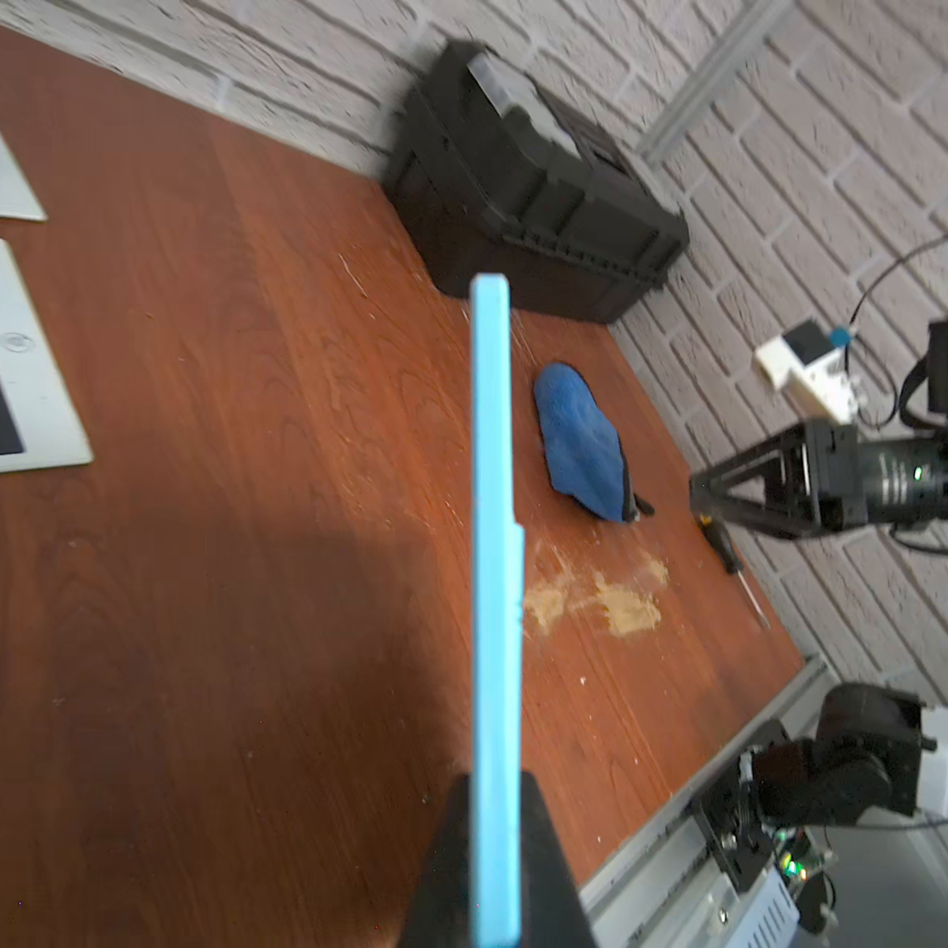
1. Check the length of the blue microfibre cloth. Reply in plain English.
Estimated 175 mm.
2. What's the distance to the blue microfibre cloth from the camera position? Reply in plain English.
529 mm.
